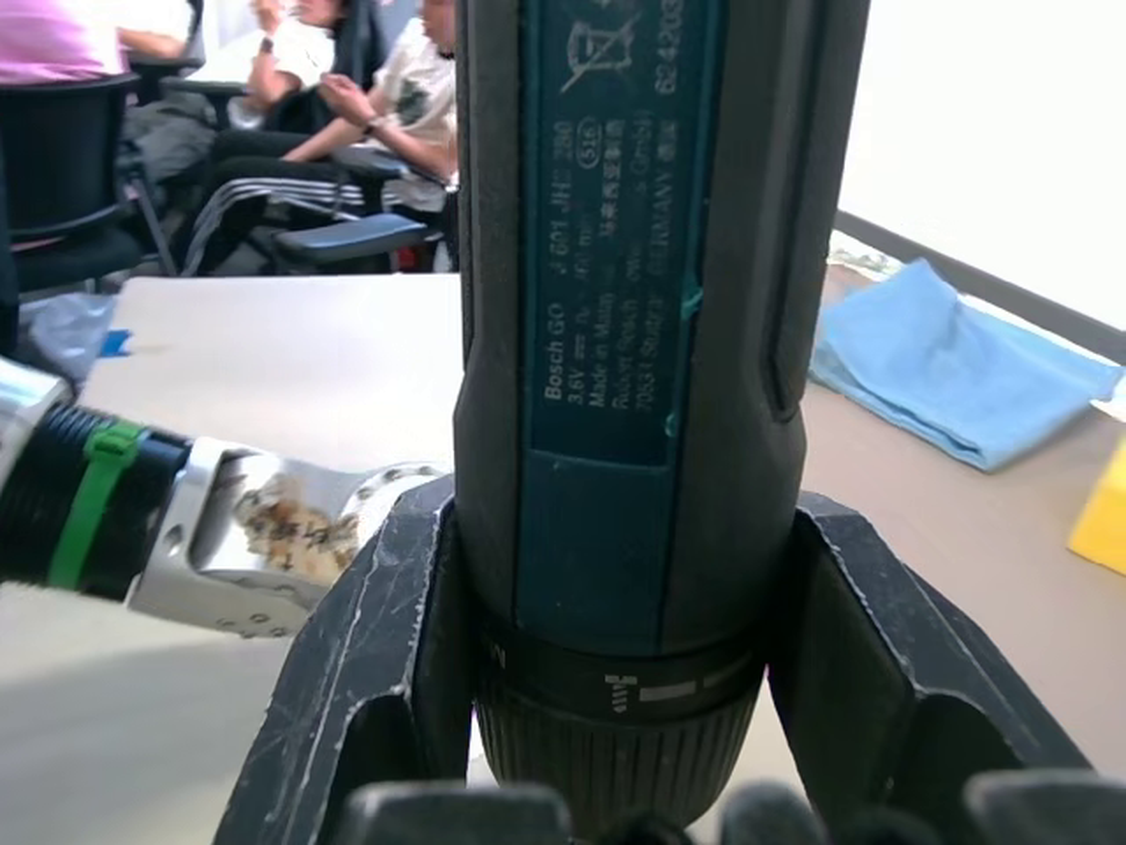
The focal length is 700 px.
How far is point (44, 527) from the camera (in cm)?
19.2
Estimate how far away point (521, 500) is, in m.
0.066
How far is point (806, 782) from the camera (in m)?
0.074
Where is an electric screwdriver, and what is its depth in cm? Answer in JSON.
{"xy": [655, 159], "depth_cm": 5.5}
